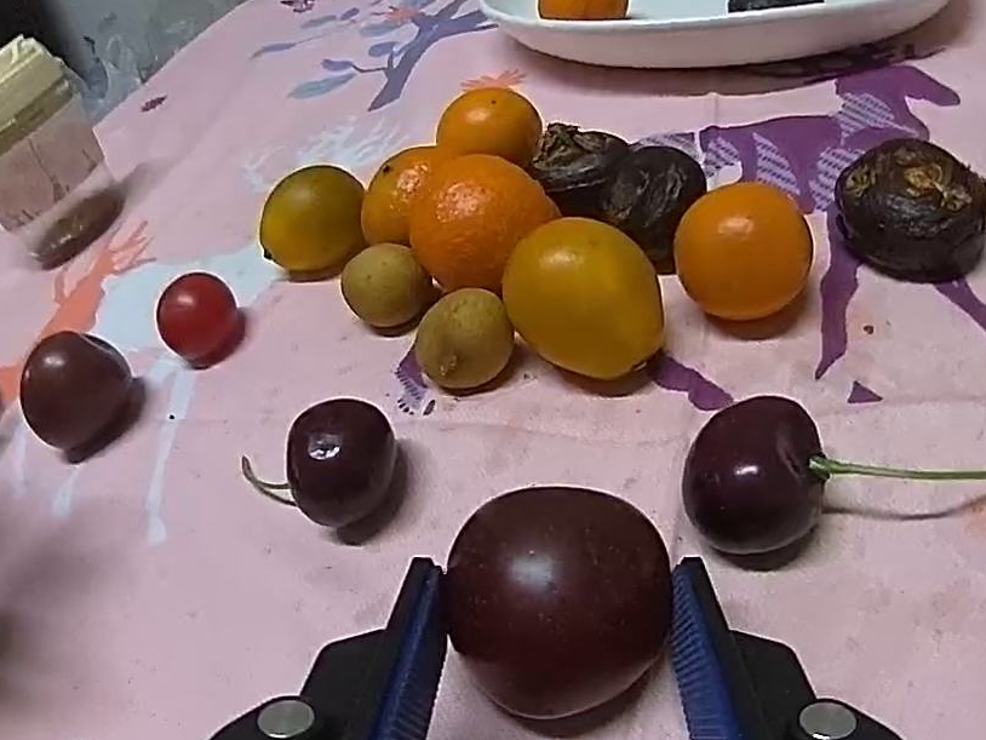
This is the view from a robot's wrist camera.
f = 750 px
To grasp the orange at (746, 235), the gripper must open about 1.3 inches.
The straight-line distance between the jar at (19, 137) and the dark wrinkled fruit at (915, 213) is 16.0 inches.
